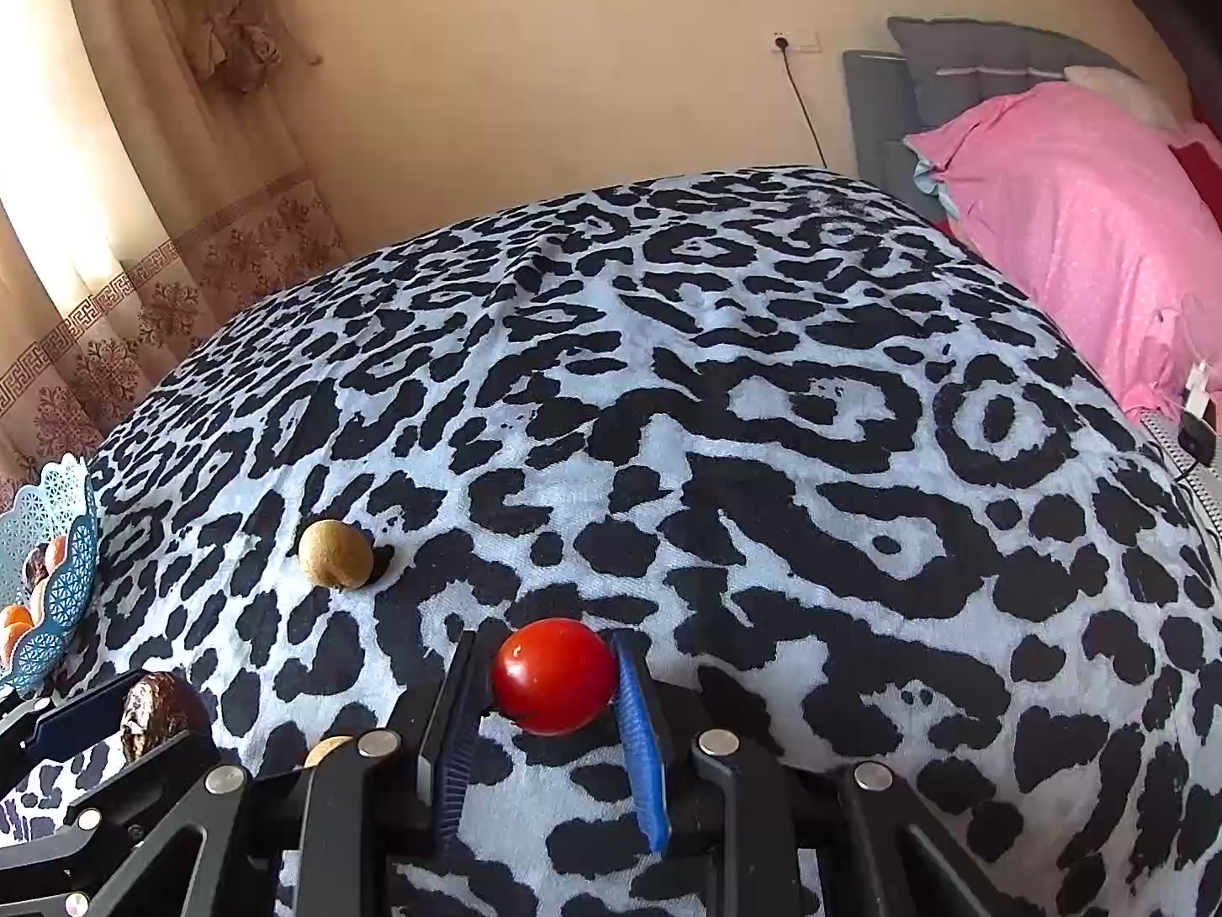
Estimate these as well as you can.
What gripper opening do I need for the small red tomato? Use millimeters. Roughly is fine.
About 27 mm.
